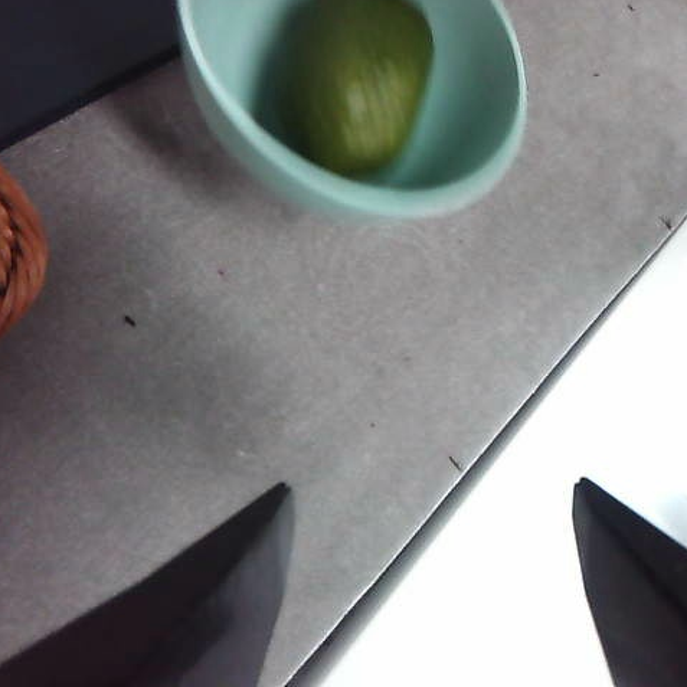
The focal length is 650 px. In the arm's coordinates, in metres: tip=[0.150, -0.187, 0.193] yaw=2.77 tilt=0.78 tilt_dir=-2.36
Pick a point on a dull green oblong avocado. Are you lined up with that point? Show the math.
Dull green oblong avocado: at (365, 46)
Where the gripper would land if lowered vertically: (284, 541)
Gap right in the image ≈ 0.001 m
Gap up in the image ≈ 0.173 m
Image right, in the arm's axes = (cos(yaw), sin(yaw)) = (cos(2.77), sin(2.77)) = (-0.932, 0.363)
Image up, in the arm's axes = (-sin(yaw), cos(yaw)) = (-0.363, -0.932)
Move = gap right × image right + gap up × image up = 0.001 × (-0.932, 0.363) + 0.173 × (-0.363, -0.932) = (-0.064, -0.161) m
Target = tip + move = (0.150, -0.187) + (-0.064, -0.161) = (0.086, -0.348) m
Distance to move = √((-0.064)² + (-0.161)²) = 0.173 m
Lined up (within 0.02 m)? 0.173 ≥ 0.02, so no
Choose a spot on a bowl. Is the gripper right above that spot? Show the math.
Bowl: at (461, 147)
Where the gripper would land if lowered vertically: (284, 541)
Gap right in the image ≈ 0.049 m
Gap up in the image ≈ 0.155 m
Image right, in the arm's axes = (cos(yaw), sin(yaw)) = (cos(2.77), sin(2.77)) = (-0.932, 0.363)
Image up, in the arm's axes = (-sin(yaw), cos(yaw)) = (-0.363, -0.932)
Move = gap right × image right + gap up × image up = 0.049 × (-0.932, 0.363) + 0.155 × (-0.363, -0.932) = (-0.102, -0.127) m
Target = tip + move = (0.150, -0.187) + (-0.102, -0.127) = (0.048, -0.314) m
Distance to move = √((-0.102)² + (-0.127)²) = 0.163 m
Lined up (within 0.02 m)? 0.163 ≥ 0.02, so no
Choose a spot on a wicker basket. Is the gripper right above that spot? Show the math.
Wicker basket: at (3, 236)
Where the gripper would land if lowered vertically: (284, 541)
Gap right in the image ≈ -0.105 m
Gap up in the image ≈ 0.087 m
Image right, in the arm's axes = (cos(yaw), sin(yaw)) = (cos(2.77), sin(2.77)) = (-0.932, 0.363)
Image up, in the arm's axes = (-sin(yaw), cos(yaw)) = (-0.363, -0.932)
Move = gap right × image right + gap up × image up = -0.105 × (-0.932, 0.363) + 0.087 × (-0.363, -0.932) = (0.066, -0.119) m
Target = tip + move = (0.150, -0.187) + (0.066, -0.119) = (0.216, -0.306) m
Distance to move = √(0.066² + (-0.119)²) = 0.136 m
Lined up (within 0.02 m)? 0.136 ≥ 0.02, so no
